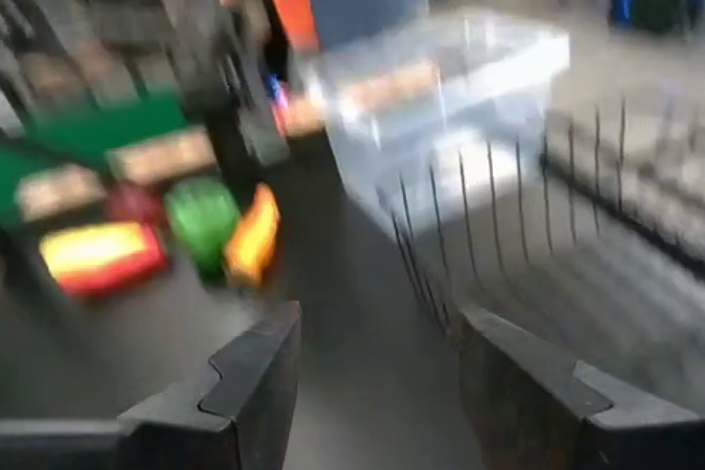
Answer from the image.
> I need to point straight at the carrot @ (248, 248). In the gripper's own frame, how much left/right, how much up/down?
Left by 11.2 cm, down by 12.1 cm.
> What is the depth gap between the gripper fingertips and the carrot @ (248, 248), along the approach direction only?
Roughly 37.8 cm.
